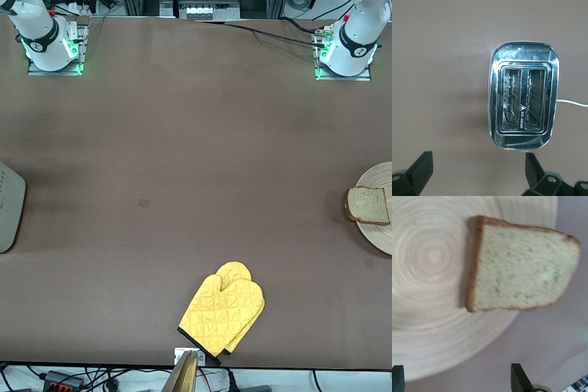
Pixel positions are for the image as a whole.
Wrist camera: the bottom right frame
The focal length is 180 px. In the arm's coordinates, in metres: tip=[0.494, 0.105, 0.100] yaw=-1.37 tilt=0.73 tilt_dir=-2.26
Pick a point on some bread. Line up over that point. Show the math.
Bread: pixel (521, 270)
Where the gripper would land: (423, 307)
Gap right in the image ≈ 0.120 m
Gap up in the image ≈ 0.039 m
Image right, in the arm's axes = (cos(yaw), sin(yaw)) = (cos(-1.37), sin(-1.37)) = (0.199, -0.980)
Image up, in the arm's axes = (-sin(yaw), cos(yaw)) = (0.980, 0.199)
Move = gap right · image right + gap up · image up = 0.120 · (0.199, -0.980) + 0.039 · (0.980, 0.199) = (0.062, -0.110) m
New position = tip + move = (0.494, 0.105) + (0.062, -0.110) = (0.556, -0.005) m
Length of the move = √(0.062² + (-0.110)²) = 0.126 m
Lined up already (within 0.02 m)? 0.126 ≥ 0.02, so no
